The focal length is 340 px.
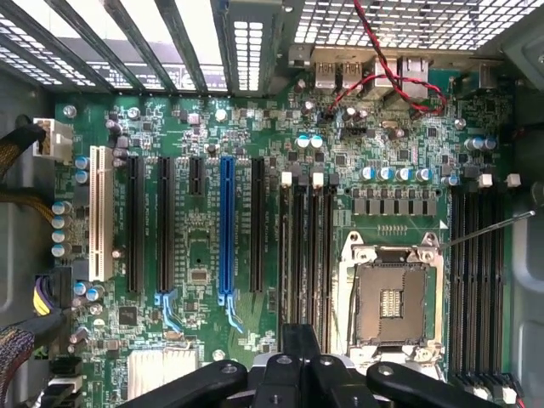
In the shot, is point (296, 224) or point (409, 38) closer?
point (409, 38)

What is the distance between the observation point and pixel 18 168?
0.20m

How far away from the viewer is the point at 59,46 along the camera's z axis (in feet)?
0.52

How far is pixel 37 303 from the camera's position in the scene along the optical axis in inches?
7.45

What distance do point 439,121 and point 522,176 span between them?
71mm

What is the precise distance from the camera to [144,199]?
0.739 feet

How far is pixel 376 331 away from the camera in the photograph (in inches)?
9.28

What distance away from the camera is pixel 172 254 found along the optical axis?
225 mm

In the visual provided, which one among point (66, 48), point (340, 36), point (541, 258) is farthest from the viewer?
point (541, 258)

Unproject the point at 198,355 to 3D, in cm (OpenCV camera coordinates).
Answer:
(-5.0, 10.2, 23.0)

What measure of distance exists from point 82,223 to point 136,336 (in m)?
0.09

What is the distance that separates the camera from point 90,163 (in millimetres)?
210

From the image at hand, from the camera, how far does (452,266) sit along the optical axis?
0.24 metres

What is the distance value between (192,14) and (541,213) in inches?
9.77

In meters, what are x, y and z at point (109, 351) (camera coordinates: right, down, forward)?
(-0.110, 0.098, 0.225)

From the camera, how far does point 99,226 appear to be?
210mm

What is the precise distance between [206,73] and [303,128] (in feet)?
0.25

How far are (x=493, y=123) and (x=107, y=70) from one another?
0.862 ft

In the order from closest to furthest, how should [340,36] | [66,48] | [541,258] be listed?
1. [66,48]
2. [340,36]
3. [541,258]

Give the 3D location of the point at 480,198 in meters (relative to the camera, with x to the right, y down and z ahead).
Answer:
(0.149, -0.007, 0.236)

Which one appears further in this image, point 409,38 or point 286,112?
point 286,112

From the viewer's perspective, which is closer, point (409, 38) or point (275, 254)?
point (409, 38)

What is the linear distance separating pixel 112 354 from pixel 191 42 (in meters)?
0.20
